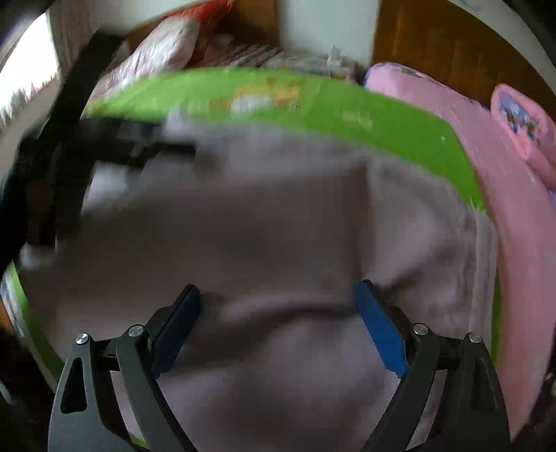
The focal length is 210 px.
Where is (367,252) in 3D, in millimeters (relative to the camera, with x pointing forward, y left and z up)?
(133, -58, -15)

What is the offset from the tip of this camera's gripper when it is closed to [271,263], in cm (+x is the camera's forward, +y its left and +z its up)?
(0.1, 0.6, 1.6)

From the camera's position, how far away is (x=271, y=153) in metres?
0.178

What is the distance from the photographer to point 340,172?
0.164 metres

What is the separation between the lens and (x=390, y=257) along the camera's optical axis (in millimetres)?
128

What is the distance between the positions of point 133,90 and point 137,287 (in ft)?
1.928

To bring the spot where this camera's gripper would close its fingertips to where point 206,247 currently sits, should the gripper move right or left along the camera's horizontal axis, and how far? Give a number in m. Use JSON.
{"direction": "left", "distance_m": 0.048}

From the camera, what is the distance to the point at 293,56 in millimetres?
984

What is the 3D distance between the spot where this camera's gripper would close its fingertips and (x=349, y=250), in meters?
0.050

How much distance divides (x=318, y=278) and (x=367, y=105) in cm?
29.7

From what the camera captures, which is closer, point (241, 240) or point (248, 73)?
point (241, 240)

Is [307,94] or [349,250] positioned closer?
[349,250]

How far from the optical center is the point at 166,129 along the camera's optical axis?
0.698 ft

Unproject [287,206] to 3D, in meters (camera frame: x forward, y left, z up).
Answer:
(0.150, -0.006, 0.017)

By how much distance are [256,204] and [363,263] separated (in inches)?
3.29

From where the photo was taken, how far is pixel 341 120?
0.249m

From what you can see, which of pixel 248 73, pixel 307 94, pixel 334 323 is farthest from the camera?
pixel 248 73

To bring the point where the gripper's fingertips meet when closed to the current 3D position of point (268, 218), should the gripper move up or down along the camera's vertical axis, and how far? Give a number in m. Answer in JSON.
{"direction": "up", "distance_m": 0.044}

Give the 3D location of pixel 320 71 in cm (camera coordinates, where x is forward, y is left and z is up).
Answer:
(84.5, -20.6, 79.3)

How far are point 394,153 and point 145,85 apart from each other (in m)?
0.620

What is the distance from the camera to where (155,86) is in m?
0.374

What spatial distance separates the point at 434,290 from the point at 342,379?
3.26 inches

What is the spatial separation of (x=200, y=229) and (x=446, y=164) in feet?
0.993

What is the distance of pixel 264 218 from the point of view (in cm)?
14.6

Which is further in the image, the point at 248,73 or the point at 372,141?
the point at 248,73

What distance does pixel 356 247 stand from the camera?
135mm

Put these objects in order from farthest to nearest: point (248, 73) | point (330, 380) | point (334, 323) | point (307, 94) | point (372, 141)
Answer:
point (248, 73)
point (307, 94)
point (372, 141)
point (334, 323)
point (330, 380)
